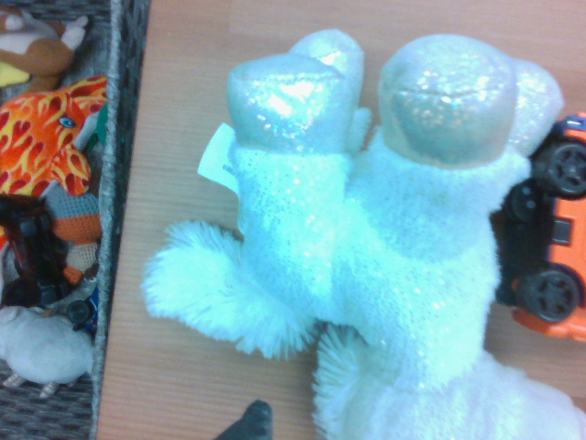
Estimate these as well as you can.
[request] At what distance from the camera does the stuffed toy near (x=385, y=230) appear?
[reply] Depth: 18.6 centimeters.
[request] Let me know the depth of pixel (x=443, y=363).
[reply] It's 19.3 centimeters away.
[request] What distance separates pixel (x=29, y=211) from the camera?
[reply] 64.5 centimeters, roughly.
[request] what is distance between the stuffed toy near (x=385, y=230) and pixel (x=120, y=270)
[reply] Straight line: 12.9 centimeters.
